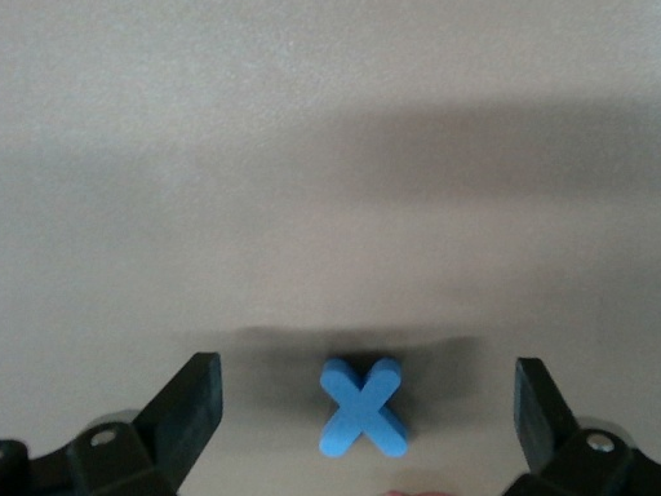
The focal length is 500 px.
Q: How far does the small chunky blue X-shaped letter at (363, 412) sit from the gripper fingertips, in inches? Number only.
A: 0.4
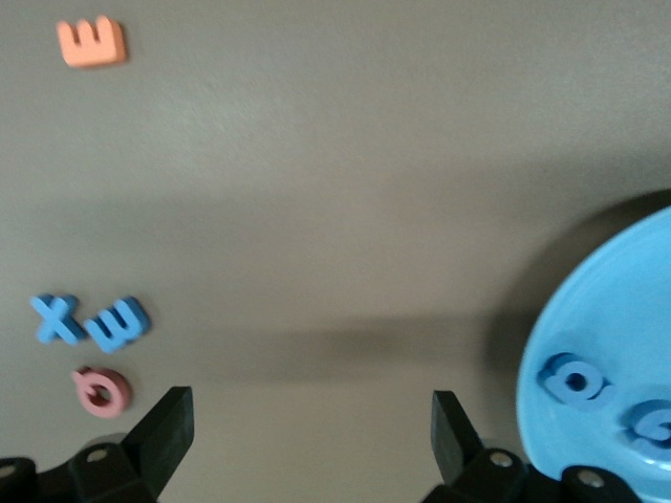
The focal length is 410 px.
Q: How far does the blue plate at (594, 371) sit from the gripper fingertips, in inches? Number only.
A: 5.6
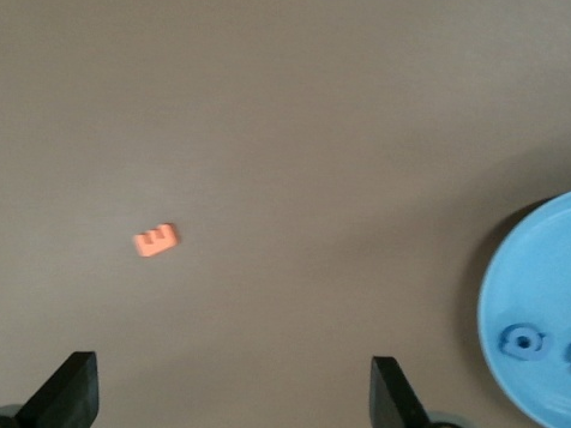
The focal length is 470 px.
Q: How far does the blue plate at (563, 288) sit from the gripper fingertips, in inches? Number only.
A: 12.3
